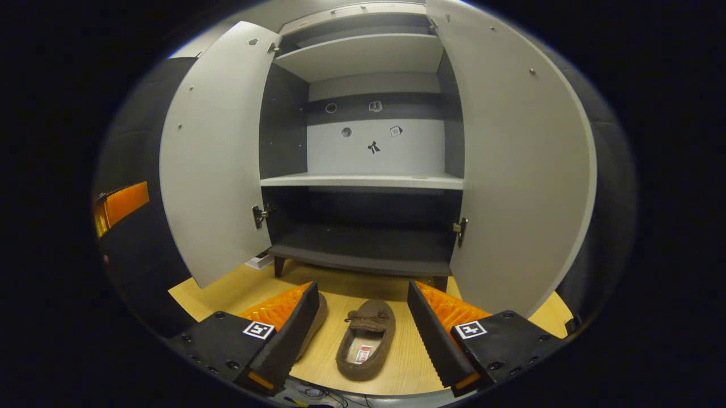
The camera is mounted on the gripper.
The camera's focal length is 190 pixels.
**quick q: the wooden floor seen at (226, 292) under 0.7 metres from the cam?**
Yes

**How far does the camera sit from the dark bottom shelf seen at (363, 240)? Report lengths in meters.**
0.496 metres

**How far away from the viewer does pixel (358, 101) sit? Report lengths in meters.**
0.546 metres

